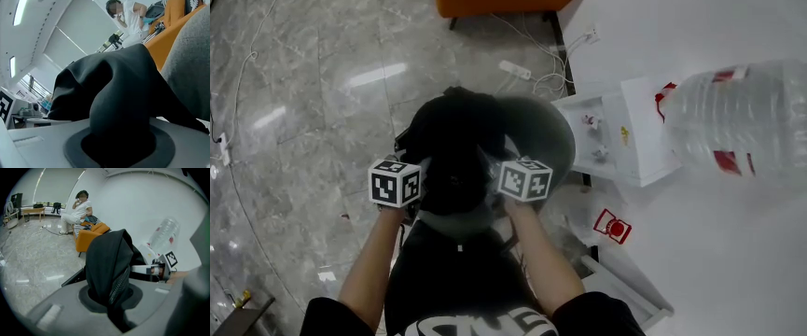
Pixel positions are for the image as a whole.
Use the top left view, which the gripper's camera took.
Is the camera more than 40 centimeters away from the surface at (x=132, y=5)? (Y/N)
Y.
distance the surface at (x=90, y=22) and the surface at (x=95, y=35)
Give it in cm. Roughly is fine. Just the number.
48
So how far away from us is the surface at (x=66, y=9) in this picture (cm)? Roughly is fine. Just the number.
238
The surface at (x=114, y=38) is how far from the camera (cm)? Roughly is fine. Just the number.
254
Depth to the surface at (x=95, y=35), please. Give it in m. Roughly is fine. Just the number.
2.84
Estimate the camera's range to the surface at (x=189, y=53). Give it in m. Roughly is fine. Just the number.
0.09
